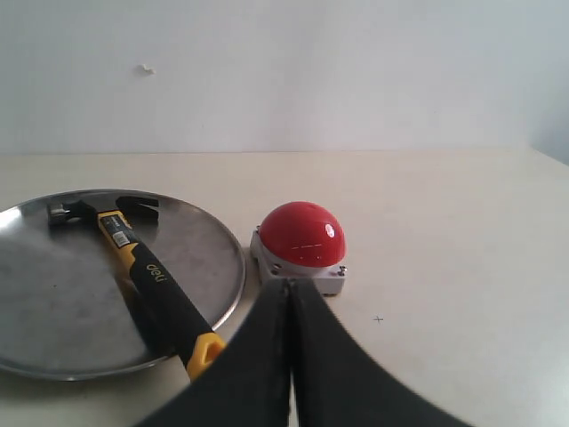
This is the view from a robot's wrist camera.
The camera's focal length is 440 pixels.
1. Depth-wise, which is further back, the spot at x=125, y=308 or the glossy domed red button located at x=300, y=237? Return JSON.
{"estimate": "glossy domed red button located at x=300, y=237"}
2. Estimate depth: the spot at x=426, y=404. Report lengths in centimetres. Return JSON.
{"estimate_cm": 6.3}
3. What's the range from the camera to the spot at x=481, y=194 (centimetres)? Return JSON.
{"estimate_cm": 74.8}
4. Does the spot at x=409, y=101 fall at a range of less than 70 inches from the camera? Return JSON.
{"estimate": true}
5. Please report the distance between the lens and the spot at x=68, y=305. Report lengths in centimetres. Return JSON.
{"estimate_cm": 37.3}
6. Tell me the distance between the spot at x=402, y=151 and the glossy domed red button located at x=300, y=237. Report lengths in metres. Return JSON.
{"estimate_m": 0.497}
